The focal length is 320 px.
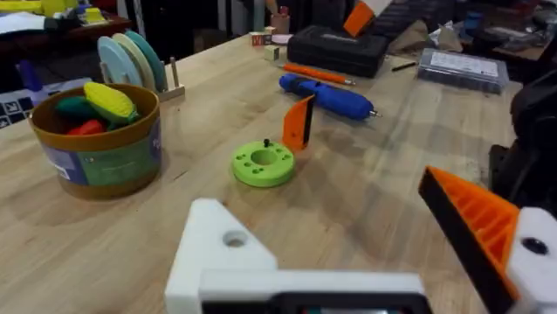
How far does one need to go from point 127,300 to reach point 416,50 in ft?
3.161

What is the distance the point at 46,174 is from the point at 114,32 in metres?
1.227

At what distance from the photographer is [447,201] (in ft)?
0.623

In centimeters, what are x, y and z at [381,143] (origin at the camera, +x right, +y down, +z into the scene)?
(17.2, -2.2, 53.6)

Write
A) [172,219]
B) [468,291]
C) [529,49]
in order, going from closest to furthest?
[468,291] < [172,219] < [529,49]

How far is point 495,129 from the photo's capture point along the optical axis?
0.600 meters

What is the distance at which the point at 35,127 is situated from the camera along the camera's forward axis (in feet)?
1.102

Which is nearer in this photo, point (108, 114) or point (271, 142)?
point (108, 114)

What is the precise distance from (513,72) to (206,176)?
46.32 inches

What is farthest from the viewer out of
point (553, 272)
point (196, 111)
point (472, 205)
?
point (196, 111)

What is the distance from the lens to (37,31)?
1199mm

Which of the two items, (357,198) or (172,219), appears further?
(357,198)

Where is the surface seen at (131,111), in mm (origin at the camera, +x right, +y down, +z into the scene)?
(-180, -55, 387)

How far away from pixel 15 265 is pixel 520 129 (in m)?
0.566

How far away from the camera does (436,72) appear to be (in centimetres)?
76.3

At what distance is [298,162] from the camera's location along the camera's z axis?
0.480 metres

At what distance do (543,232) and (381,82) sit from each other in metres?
0.654

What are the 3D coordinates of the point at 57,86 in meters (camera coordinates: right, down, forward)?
(-0.939, -0.300, 1.343)

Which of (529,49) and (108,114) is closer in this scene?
(108,114)

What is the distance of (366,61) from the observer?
2.461 ft

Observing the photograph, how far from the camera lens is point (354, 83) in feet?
2.395

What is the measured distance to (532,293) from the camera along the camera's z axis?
4.82 inches

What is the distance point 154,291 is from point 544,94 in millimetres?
452
